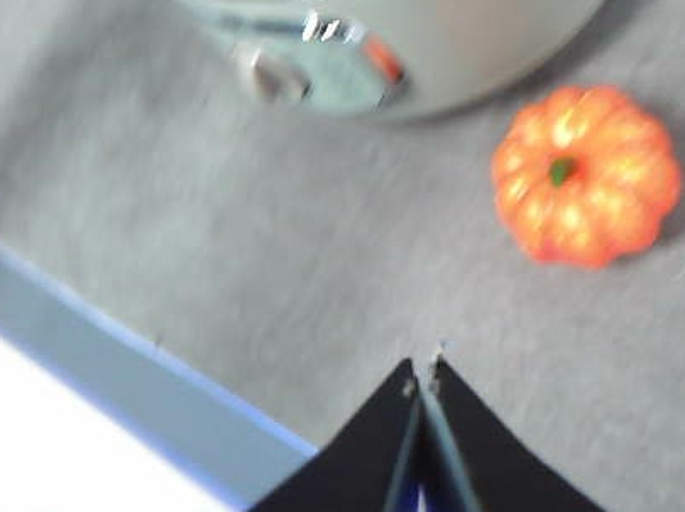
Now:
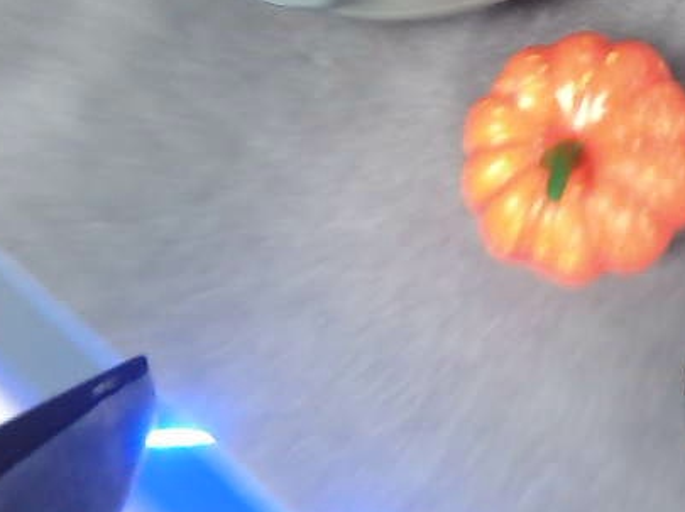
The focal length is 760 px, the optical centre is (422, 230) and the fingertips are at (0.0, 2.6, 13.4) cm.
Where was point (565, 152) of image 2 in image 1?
[563, 161]
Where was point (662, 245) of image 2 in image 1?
[652, 222]
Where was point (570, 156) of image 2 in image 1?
[567, 162]
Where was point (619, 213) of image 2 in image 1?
[611, 198]
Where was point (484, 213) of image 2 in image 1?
[514, 222]
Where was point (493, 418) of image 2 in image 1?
[555, 395]
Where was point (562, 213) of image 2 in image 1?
[570, 207]
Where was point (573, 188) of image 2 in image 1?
[574, 185]
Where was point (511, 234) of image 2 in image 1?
[536, 231]
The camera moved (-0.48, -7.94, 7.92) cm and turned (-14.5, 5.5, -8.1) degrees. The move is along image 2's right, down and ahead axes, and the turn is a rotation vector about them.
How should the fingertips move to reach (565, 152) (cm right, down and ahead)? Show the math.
In image 1: (563, 161)
Lens distortion: small
With the camera's turn undone = (563, 161) rotated by (14.5, -5.5, 8.1) degrees = (517, -22)
Disparity in y = -22 - 152 = -174 px
Pixels from centre = -22 - 230 = -252 px
Depth = (focal length × move down - pixels from centre × move ahead) / disparity = (760 × (-7.94) - (-252) × 7.92) / (-174) = (-6034.4 - (-1995.84)) / (-174) = -4038.56 / (-174) = 23.2 cm
Right of the camera = (x - centre x) × depth / focal length = (565 - 422) × 23.2 / 760 = 4.4 cm
Down from the camera = (y - centre y) × depth / focal length = (152 - 230) × 23.2 / 760 = -2.4 cm
From the fingertips = (right, down, depth) - fingertips = (4.4, -2.4, 23.2) - (0.0, 2.6, 13.4) = (4.4, -5.0, 9.8) cm
Would the fingertips close on that exact spot? no
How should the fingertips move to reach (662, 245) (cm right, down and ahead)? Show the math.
In image 1: (652, 222)
Lens distortion: small
With the camera's turn undone = (652, 222) rotated by (14.5, -5.5, 8.1) degrees = (592, 56)
Disparity in y = 56 - 245 = -189 px
Pixels from centre = 56 - 230 = -174 px
Depth = (focal length × move down - pixels from centre × move ahead) / disparity = (760 × (-7.94) - (-174) × 7.92) / (-189) = (-6034.4 - (-1378.08)) / (-189) = -4656.32 / (-189) = 24.6 cm
Right of the camera = (x - centre x) × depth / focal length = (662 - 422) × 24.6 / 760 = 7.8 cm
Down from the camera = (y - centre y) × depth / focal length = (245 - 230) × 24.6 / 760 = 0.5 cm
From the fingertips = (right, down, depth) - fingertips = (7.8, 0.5, 24.6) - (0.0, 2.6, 13.4) = (7.8, -2.1, 11.2) cm
Would the fingertips close on that exact spot? no
